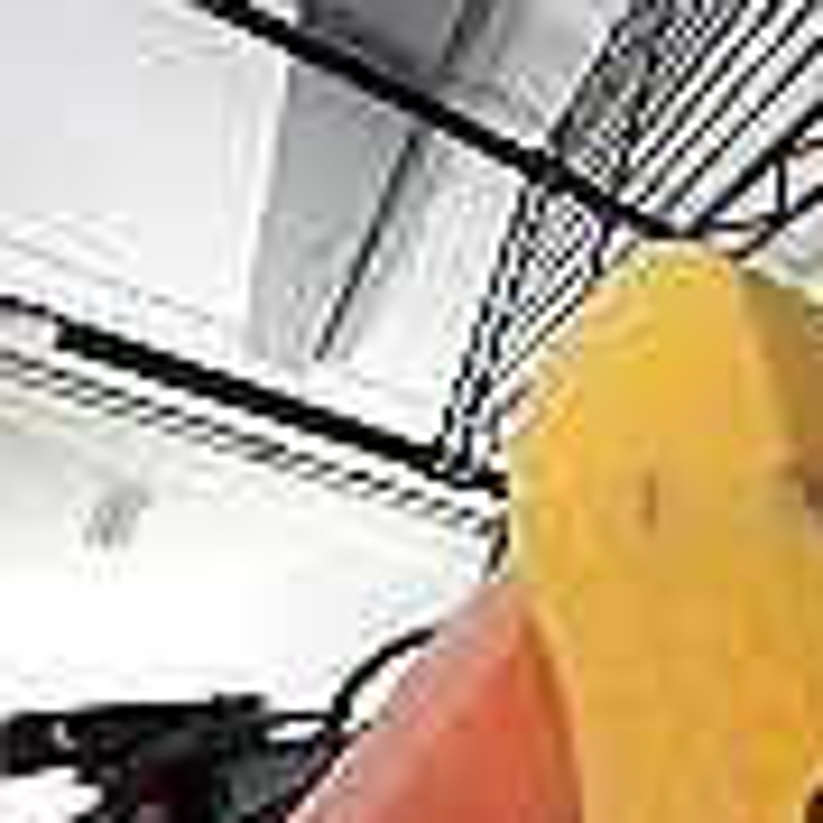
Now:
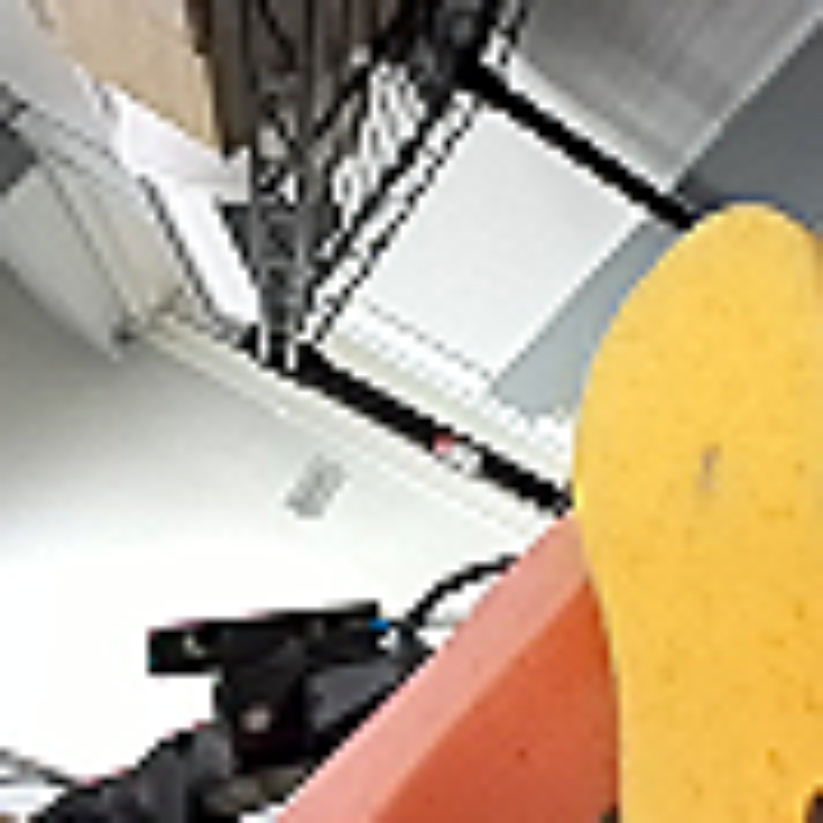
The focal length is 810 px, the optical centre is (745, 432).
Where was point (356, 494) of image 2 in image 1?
[165, 513]
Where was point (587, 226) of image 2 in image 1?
[244, 98]
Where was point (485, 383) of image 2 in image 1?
[232, 339]
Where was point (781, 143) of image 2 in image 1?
out of view
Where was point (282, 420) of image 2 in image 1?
[62, 446]
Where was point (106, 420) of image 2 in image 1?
out of view
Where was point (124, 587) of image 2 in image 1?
out of view
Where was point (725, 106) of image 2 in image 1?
out of view
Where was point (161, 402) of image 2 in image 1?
out of view
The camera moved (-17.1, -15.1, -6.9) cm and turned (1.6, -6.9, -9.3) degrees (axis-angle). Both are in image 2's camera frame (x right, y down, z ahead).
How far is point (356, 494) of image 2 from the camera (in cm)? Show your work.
Same point in image 1: (165, 513)
Lens distortion: small
Corrected for the turn = (165, 513) rotated by (-1.6, 6.9, 9.3) degrees = (294, 448)
Parallax in x = 294 - 356 = -62 px
Pixels from centre = 294 - 745 = -451 px
Depth = (focal length · move right - pixels from centre · move ahead) / parallax = (810 · (-17.1) - (-451) · (-6.9)) / (-62) = (-13851 - 3111.9) / (-62) = -16962.9 / (-62) = 273.6 cm
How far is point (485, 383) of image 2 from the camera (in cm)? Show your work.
Same point in image 1: (232, 339)
Lens distortion: small
Corrected for the turn = (232, 339) rotated by (-1.6, 6.9, 9.3) degrees = (379, 298)
Parallax in x = 379 - 485 = -106 px
Pixels from centre = 379 - 745 = -366 px
Depth = (focal length · move right - pixels from centre · move ahead) / parallax = (810 · (-17.1) - (-366) · (-6.9)) / (-106) = (-13851 - 2525.4) / (-106) = -16376.4 / (-106) = 154.5 cm
